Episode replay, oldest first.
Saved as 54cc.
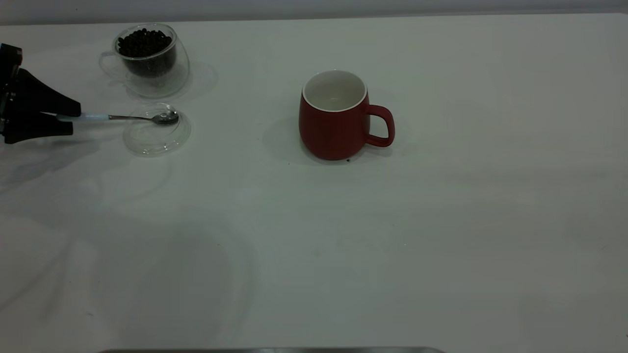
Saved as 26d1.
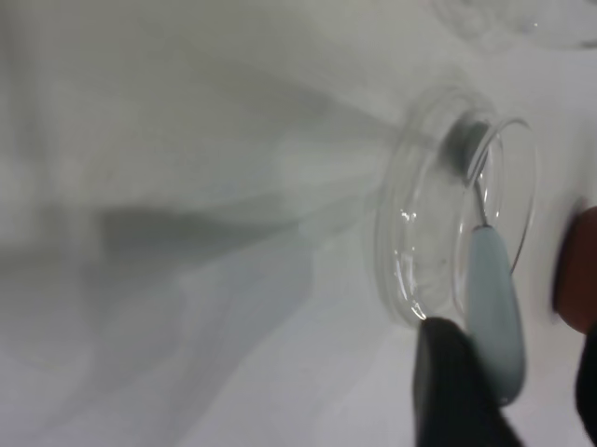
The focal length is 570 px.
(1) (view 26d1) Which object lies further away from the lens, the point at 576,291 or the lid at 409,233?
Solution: the point at 576,291
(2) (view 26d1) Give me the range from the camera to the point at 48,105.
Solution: 9.9 cm
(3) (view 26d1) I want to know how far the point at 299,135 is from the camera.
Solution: 15.2 cm
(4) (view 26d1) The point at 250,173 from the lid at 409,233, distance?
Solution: 8.9 cm
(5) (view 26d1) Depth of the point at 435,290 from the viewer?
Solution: 23.8 cm
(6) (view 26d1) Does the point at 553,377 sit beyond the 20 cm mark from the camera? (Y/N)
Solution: Y
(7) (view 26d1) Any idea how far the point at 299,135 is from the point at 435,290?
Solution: 11.5 cm
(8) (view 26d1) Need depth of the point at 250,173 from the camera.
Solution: 14.0 cm
